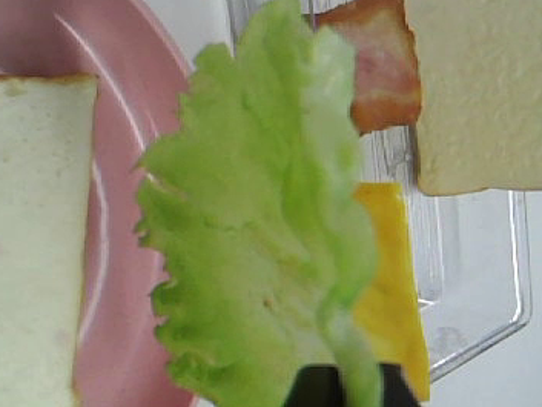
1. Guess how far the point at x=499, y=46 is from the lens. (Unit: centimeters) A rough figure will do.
Around 33 centimeters
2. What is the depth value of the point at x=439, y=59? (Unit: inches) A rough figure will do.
Around 14 inches
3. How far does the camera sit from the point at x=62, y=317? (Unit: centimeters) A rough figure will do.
Around 23 centimeters
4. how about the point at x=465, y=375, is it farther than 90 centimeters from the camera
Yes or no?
No
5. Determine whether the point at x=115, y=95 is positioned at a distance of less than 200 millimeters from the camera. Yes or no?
No
